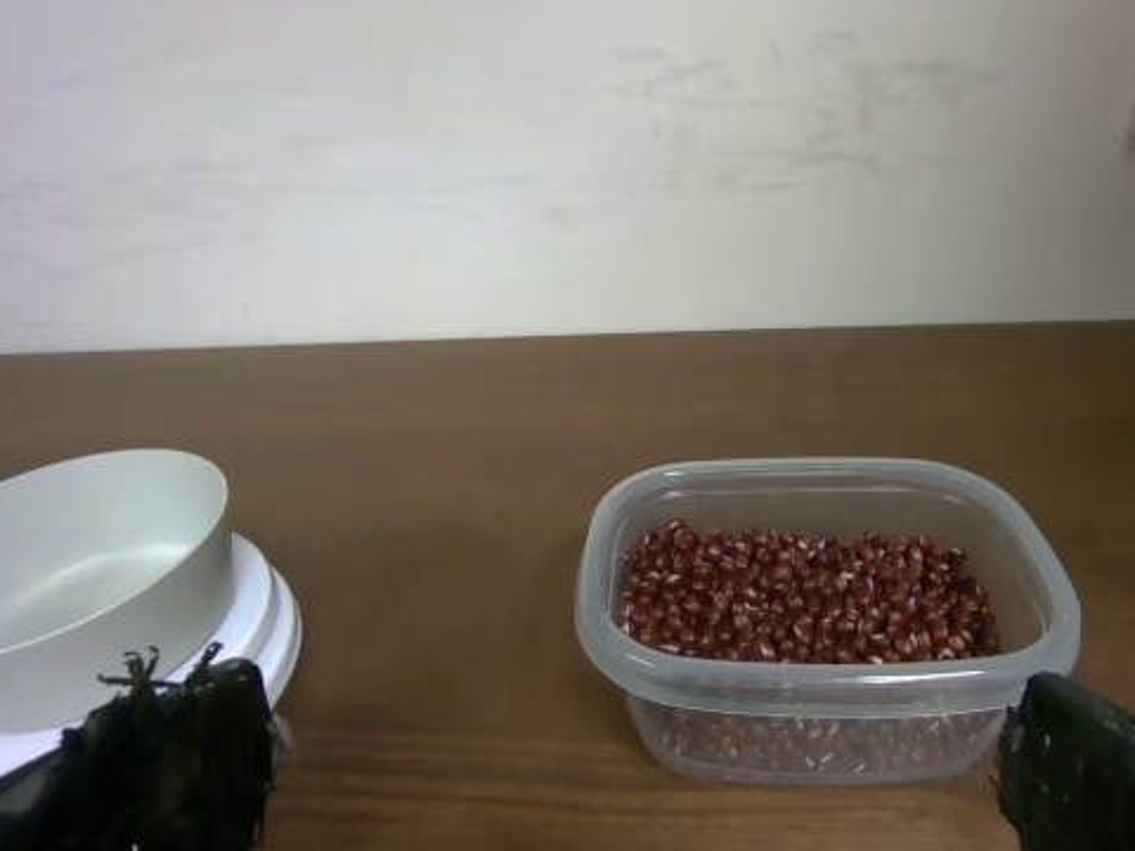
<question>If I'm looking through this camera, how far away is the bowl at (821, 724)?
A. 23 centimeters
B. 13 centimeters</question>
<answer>A</answer>
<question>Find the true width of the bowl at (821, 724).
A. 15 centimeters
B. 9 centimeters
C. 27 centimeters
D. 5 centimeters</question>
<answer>A</answer>
